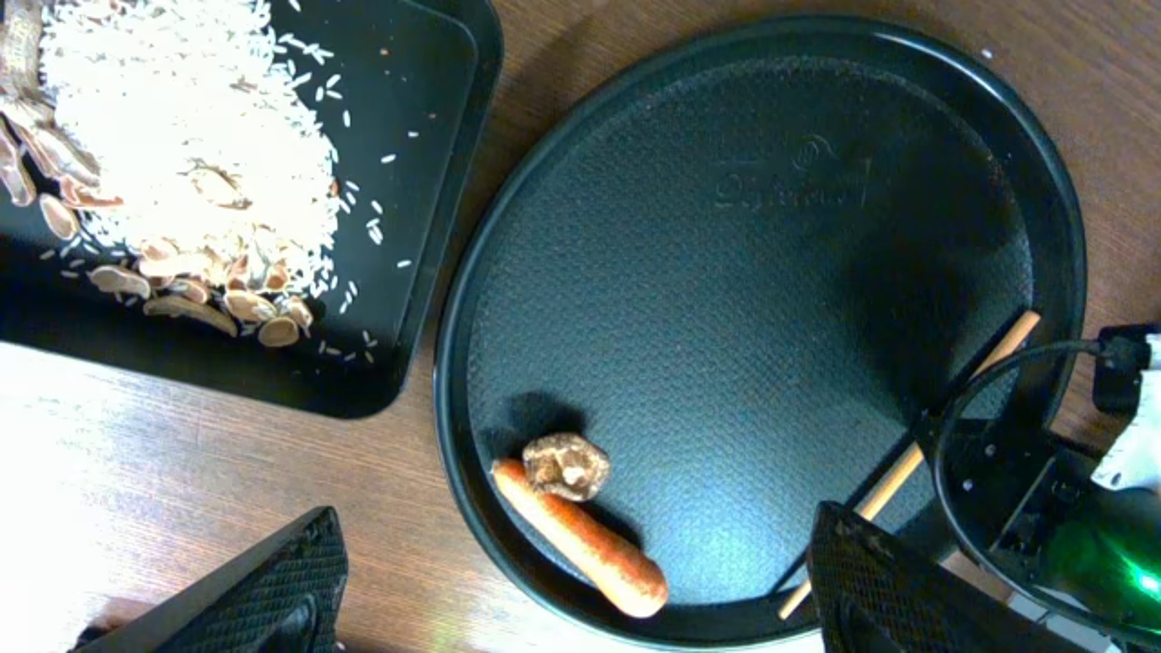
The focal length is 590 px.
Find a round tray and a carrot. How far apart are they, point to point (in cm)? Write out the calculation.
Round tray: at (780, 229), depth ≈ 30.5 cm
Carrot: at (610, 561), depth ≈ 32.9 cm
Difference across the image ≈ 20.2 cm
Depth difference = 32.9 - 30.5 = 2.4 cm
Total distance = sqrt(difference across the image^2 + depth difference^2) = sqrt(20.2^2 + 2.4^2) = 20.3 cm
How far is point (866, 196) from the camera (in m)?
0.307
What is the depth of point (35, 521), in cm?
29.6
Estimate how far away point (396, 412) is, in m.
0.307
